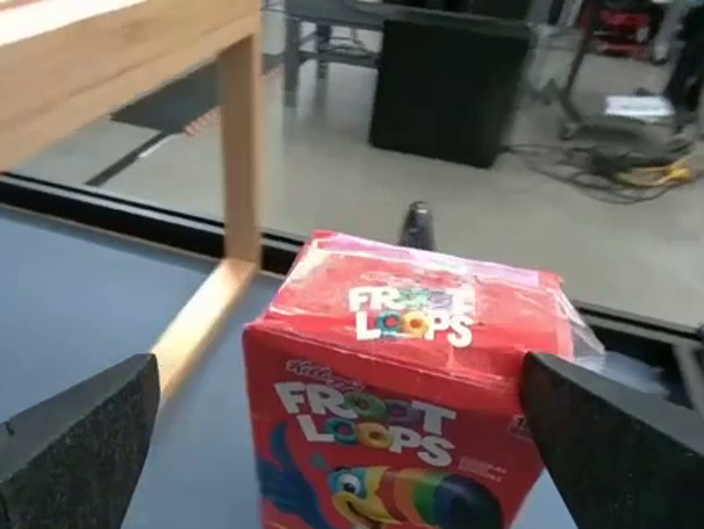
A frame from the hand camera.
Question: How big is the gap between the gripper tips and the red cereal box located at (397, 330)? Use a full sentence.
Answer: Distance from the claw tips to the red cereal box is estimated at 18mm.

